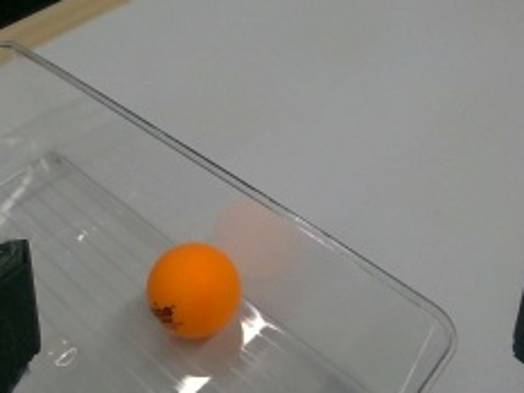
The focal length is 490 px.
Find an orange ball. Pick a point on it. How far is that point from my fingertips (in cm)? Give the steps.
Where the fingertips would meet: pixel (274, 258), depth ≈ 11.4 cm
Orange ball: pixel (195, 290), depth ≈ 20.1 cm
Forward = object depth - fingertip depth = 20.1 - 11.4 = 8.7 cm
Right of the fingertips ≈ -2.5 cm
Down from the fingertips ≈ 1.9 cm
Distance = √(forward² + right² + down²) = √(8.7² + (-2.5)² + 1.9²) = 9.2 cm
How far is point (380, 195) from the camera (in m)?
0.28
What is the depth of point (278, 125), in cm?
32.2
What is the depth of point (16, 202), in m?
0.29
